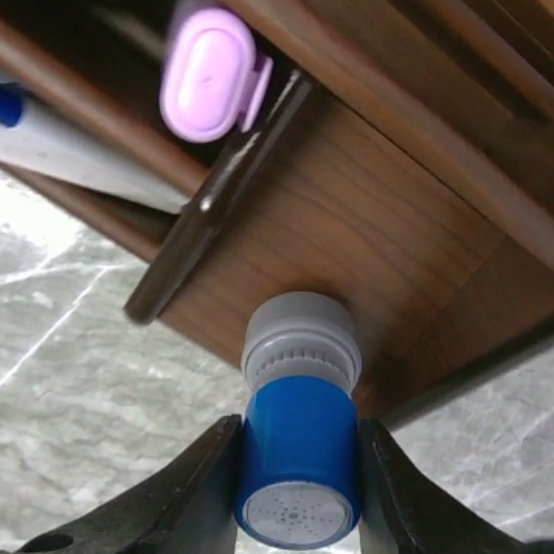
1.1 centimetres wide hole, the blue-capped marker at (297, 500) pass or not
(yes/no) no
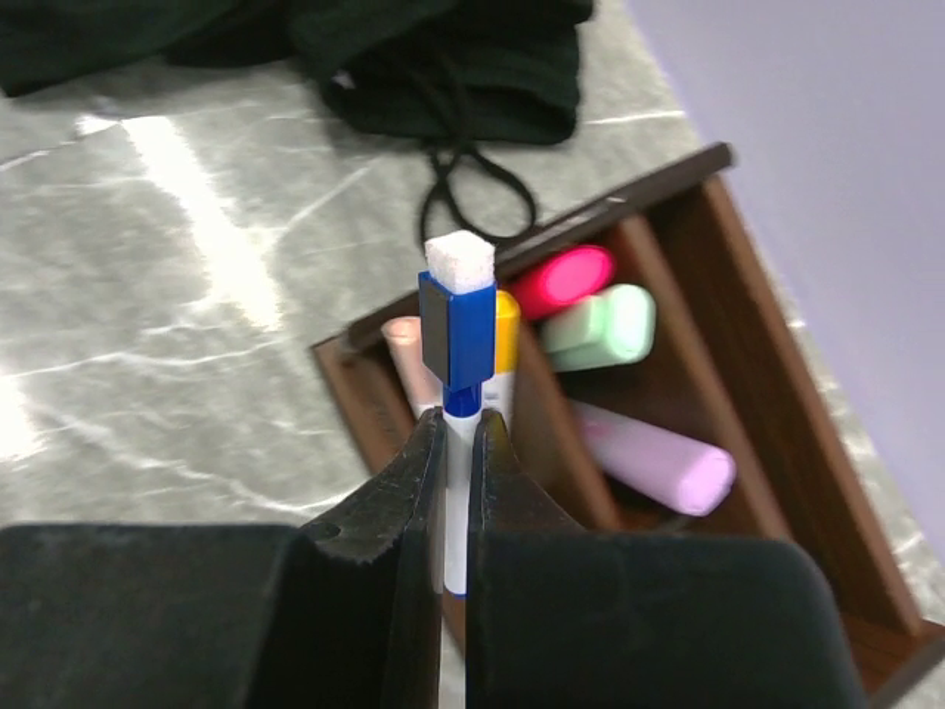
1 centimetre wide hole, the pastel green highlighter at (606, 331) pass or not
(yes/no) no
